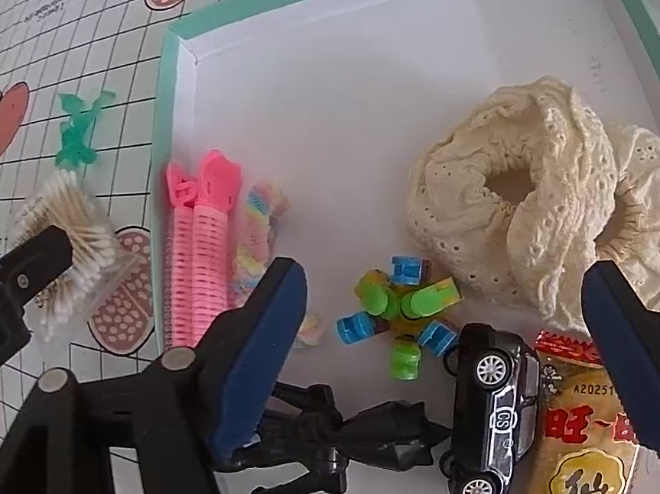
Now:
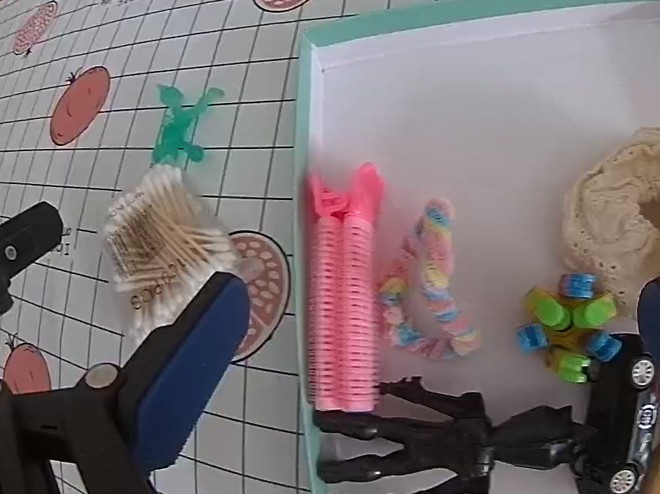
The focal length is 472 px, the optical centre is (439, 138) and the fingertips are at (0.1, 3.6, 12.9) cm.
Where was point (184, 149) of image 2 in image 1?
[81, 153]
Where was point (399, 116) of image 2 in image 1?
[261, 99]
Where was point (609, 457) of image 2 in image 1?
[469, 462]
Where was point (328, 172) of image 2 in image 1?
[189, 162]
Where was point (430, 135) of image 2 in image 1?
[289, 116]
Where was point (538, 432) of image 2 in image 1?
[388, 430]
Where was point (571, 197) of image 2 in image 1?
[415, 170]
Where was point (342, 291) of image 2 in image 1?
[191, 280]
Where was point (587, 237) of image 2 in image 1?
[430, 215]
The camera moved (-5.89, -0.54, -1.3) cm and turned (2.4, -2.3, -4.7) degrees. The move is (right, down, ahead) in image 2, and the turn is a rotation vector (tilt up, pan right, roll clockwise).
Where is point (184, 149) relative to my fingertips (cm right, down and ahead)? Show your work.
In image 1: (81, 153)
Lens distortion: too large to triangulate
Depth by eye ≈ 24.6 cm
Right of the camera ≈ -14.8 cm
Down from the camera ≈ 0.6 cm
From the fingertips = (right, down, depth) - fingertips = (-14.8, 0.6, 24.6) - (0.1, 3.6, 12.9) = (-14.9, -3.0, 11.7) cm
Between the fingers? no
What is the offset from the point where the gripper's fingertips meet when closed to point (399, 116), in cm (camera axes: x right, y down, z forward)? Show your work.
In image 1: (261, 99)
Lens distortion: too large to triangulate
Depth by eye ≈ 24.2 cm
Right of the camera = (x - centre x) × depth / focal length = (399 - 439) × 24.2 / 472 = -2.1 cm
Down from the camera = (y - centre y) × depth / focal length = (116 - 138) × 24.2 / 472 = -1.1 cm
From the fingertips = (right, down, depth) - fingertips = (-2.1, -1.1, 24.2) - (0.1, 3.6, 12.9) = (-2.2, -4.7, 11.3) cm
Between the fingers? no
